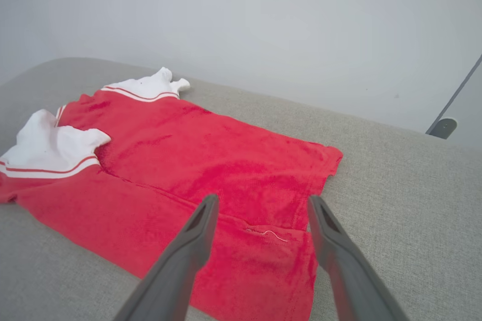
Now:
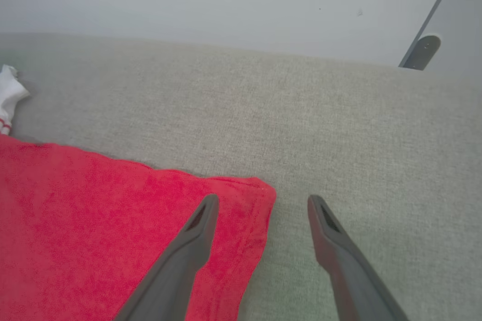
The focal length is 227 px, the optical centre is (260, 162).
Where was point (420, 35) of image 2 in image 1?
[441, 117]
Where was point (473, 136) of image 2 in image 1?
[479, 181]
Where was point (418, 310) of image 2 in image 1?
[444, 278]
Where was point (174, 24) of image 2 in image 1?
[255, 83]
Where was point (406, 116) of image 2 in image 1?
[432, 162]
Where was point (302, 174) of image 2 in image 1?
[362, 184]
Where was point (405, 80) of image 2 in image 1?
[430, 140]
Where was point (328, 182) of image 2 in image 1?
[379, 191]
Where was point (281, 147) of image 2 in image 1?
[348, 166]
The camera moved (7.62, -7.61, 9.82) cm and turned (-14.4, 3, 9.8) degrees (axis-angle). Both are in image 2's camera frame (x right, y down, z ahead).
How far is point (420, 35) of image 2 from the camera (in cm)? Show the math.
Same point in image 1: (441, 117)
Lens distortion: too large to triangulate
Depth ≈ 39.8 cm
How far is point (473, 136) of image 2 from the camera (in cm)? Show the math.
Same point in image 1: (479, 181)
Lens distortion: too large to triangulate
Depth ≈ 21.2 cm
